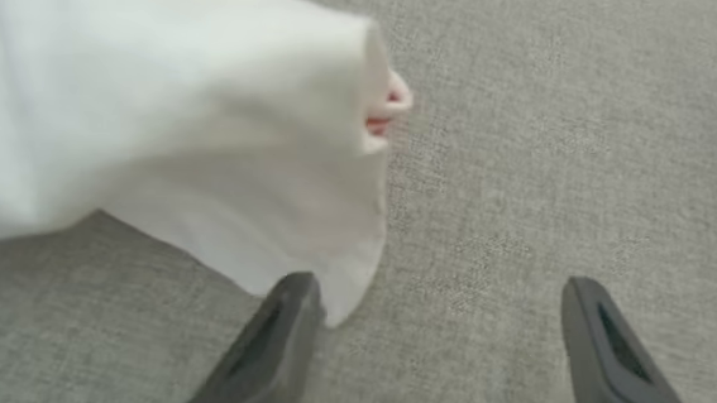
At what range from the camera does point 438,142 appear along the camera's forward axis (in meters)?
0.169

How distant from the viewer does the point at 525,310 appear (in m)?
0.141

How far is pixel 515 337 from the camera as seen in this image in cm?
13.7

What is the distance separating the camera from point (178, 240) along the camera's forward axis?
136 millimetres

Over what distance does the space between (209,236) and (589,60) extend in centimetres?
14.4

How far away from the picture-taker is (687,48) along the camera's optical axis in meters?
0.223

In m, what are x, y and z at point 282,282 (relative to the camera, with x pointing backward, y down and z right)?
(-0.109, 0.014, -0.012)

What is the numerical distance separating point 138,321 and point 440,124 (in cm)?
9.1

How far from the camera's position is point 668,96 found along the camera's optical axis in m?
0.201

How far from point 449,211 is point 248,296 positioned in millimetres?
53

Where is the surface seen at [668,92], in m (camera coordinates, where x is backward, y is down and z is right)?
(-0.202, -0.037, 0.106)

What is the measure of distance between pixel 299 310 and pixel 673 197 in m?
0.123

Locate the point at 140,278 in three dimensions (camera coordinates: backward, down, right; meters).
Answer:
(-0.135, 0.016, -0.044)

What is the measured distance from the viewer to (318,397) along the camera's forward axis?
0.407ft

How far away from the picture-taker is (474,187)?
0.530ft

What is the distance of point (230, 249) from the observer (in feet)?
0.428
